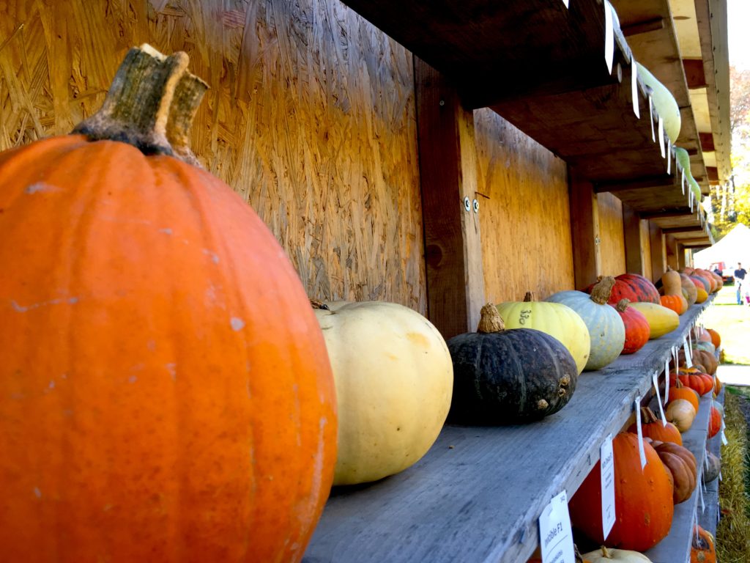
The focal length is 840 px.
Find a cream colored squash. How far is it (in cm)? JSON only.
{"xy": [385, 386], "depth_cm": 97.5}
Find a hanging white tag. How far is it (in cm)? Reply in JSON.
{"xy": [607, 485], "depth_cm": 135.3}
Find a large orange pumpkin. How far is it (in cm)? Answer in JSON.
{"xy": [629, 498], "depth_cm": 163.1}
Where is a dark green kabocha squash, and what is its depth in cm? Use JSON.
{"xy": [507, 373], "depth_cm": 120.4}
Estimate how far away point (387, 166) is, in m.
1.399
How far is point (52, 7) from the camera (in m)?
0.917
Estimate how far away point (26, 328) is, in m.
0.687
